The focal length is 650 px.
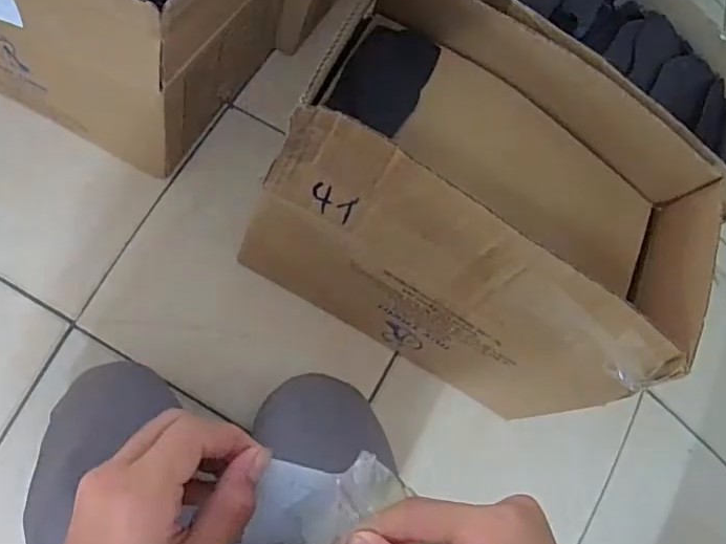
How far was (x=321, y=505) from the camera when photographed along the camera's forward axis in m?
0.287

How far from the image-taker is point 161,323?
0.798 m

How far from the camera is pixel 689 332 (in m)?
0.592

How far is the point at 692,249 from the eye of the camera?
679mm

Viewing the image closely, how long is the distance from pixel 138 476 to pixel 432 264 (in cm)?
45.1

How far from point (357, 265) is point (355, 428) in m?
0.188

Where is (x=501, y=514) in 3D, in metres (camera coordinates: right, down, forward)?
(0.062, 0.100, 0.259)

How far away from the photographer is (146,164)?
839 mm

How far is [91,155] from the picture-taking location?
83.8cm

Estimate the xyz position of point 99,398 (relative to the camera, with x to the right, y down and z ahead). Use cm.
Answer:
(-29.5, 13.7, 67.2)

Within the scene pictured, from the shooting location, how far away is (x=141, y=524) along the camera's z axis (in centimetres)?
22.7

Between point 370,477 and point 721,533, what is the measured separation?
3.316ft

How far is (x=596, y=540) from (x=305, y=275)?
23.63 inches

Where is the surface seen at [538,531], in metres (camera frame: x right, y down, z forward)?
(0.080, 0.107, 0.258)

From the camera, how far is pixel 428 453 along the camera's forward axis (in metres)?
0.850

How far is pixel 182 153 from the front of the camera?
868 millimetres
